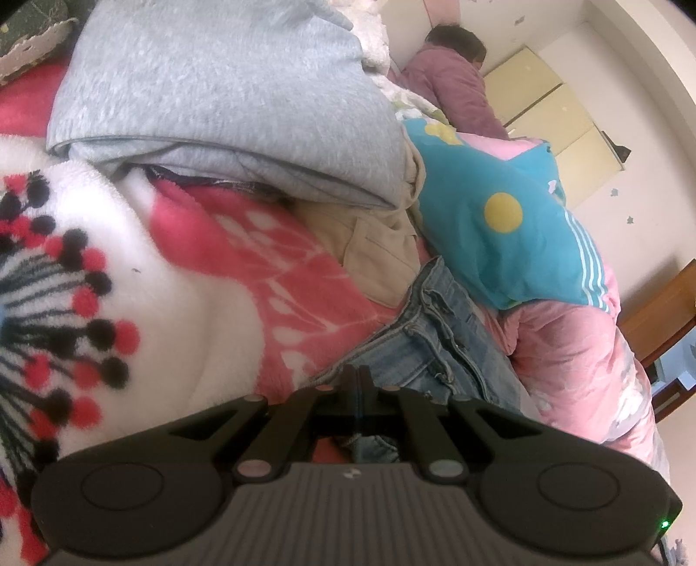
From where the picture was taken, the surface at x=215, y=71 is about twelve centimetres away.
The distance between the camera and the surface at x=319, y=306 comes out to eighteen centimetres.
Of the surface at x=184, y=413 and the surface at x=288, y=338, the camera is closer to the surface at x=184, y=413.
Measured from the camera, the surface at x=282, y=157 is fifteen centimetres away.
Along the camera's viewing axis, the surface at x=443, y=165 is forty-three centimetres out.
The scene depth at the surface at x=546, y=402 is forty-six centimetres.
